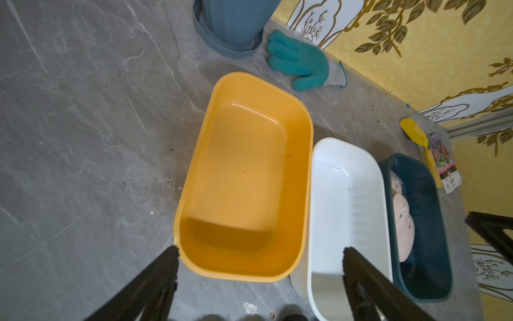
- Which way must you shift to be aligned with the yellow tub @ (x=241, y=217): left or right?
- Left.
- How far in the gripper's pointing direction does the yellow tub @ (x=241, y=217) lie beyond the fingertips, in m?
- 0.140 m.
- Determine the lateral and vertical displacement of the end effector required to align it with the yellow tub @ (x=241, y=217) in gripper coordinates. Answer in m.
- 0.025 m to the left; 0.112 m down.
